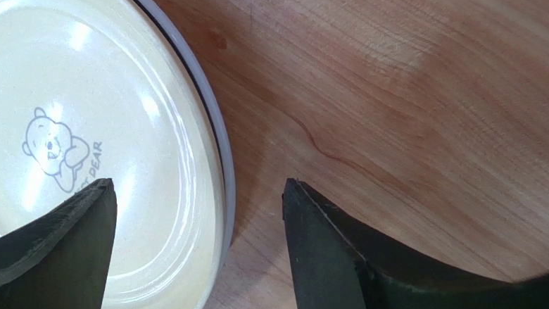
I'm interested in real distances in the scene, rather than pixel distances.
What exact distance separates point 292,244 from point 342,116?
2.52 inches

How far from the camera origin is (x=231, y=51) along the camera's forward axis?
0.594ft

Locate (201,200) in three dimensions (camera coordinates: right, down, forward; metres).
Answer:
(-0.029, 0.019, 0.180)

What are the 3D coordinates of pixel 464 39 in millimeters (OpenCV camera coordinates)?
(61, -38, 159)

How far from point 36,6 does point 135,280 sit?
134 millimetres

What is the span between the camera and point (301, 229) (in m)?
0.120

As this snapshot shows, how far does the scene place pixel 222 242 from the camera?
0.171 m

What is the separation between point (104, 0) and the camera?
0.533 ft

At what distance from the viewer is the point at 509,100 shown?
0.162 meters

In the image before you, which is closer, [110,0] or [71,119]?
[110,0]

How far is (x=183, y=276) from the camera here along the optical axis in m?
0.192

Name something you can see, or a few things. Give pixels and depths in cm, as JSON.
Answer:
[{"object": "dark-rimmed plate", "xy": [211, 113], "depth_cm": 16.9}, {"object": "cream-yellow plate", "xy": [41, 129], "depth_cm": 20.5}]

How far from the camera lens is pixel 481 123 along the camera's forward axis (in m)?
0.167

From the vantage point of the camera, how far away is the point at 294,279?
0.131 metres

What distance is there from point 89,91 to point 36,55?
0.105ft

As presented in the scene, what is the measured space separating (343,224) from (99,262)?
0.223 ft

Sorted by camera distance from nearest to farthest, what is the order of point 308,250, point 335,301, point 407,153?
point 335,301 → point 308,250 → point 407,153

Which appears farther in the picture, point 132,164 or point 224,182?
point 132,164
